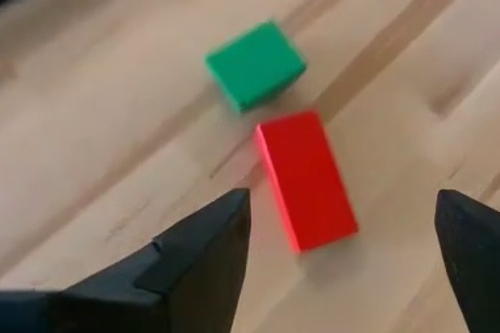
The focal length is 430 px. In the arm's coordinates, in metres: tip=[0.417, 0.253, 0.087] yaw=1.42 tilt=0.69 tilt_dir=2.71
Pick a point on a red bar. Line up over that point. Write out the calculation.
Red bar: pixel (305, 182)
Going straight down, the gripper lands at: (294, 237)
Gap right in the picture ~ 0.004 m
Gap up in the picture ~ 0.024 m
Picture right, in the arm's axes = (cos(yaw), sin(yaw)) = (cos(1.42), sin(1.42)) = (0.150, 0.989)
Picture up, in the arm's axes = (-sin(yaw), cos(yaw)) = (-0.989, 0.150)
Move = gap right * picture right + gap up * picture up = 0.004 * (0.150, 0.989) + 0.024 * (-0.989, 0.150) = (-0.023, 0.008) m
Target = tip + move = (0.417, 0.253) + (-0.023, 0.008) = (0.394, 0.261) m
Distance to move = sqrt((-0.023)**2 + 0.008**2) = 0.024 m
Lined up before the move (within 0.02 m)? 0.024 >= 0.02, so no
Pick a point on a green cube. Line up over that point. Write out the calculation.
Green cube: pixel (254, 65)
Going straight down, the gripper lands at: (294, 237)
Gap right in the picture ~ -0.021 m
Gap up in the picture ~ 0.076 m
Picture right, in the arm's axes = (cos(yaw), sin(yaw)) = (cos(1.42), sin(1.42)) = (0.150, 0.989)
Picture up, in the arm's axes = (-sin(yaw), cos(yaw)) = (-0.989, 0.150)
Move = gap right * picture right + gap up * picture up = -0.021 * (0.150, 0.989) + 0.076 * (-0.989, 0.150) = (-0.078, -0.009) m
Target = tip + move = (0.417, 0.253) + (-0.078, -0.009) = (0.339, 0.244) m
Distance to move = sqrt((-0.078)**2 + (-0.009)**2) = 0.079 m
Lined up before the move (within 0.02 m)? 0.079 >= 0.02, so no
